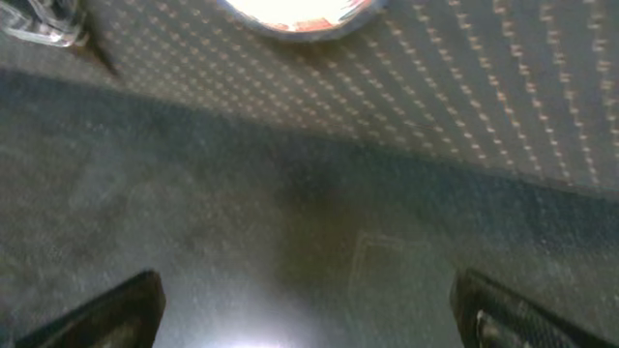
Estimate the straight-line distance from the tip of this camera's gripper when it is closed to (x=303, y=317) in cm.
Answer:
19.8

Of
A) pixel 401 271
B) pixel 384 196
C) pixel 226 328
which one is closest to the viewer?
pixel 226 328

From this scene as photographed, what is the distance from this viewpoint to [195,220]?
0.309m

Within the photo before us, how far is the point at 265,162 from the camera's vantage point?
0.339 metres

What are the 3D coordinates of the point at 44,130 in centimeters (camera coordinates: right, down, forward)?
(-29.3, -5.2, 34.9)

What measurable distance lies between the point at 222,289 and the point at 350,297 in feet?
0.376

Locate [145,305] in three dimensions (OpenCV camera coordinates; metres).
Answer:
(-0.044, 0.035, 0.086)

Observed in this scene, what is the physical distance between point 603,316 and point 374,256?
8.06 inches

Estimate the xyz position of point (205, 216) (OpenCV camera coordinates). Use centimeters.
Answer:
(-10.1, 3.8, 31.2)

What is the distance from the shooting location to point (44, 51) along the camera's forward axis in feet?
0.990

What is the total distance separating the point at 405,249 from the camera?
0.991ft

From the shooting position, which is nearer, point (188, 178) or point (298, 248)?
point (298, 248)

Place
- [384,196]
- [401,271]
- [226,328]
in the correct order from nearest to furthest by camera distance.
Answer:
1. [226,328]
2. [401,271]
3. [384,196]

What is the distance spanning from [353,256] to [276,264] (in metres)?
0.073

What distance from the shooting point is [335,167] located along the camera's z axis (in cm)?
33.7

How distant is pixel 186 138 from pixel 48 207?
14.7 centimetres

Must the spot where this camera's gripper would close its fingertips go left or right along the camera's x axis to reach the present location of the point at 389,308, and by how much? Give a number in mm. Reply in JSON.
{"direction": "right", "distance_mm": 72}

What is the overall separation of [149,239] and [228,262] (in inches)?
3.17

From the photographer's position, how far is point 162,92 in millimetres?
316

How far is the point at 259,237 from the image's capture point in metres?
0.304

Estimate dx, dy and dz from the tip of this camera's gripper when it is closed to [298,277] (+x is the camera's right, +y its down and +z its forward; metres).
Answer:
(-0.009, 0.062, 0.190)

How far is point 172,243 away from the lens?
0.983ft

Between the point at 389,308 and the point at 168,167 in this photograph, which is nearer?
the point at 389,308

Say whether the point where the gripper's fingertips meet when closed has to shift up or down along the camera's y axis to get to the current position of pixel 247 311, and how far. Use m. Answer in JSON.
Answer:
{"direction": "down", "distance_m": 0.087}

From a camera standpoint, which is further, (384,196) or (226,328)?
(384,196)

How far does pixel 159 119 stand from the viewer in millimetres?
355

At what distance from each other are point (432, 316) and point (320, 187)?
6.18 inches
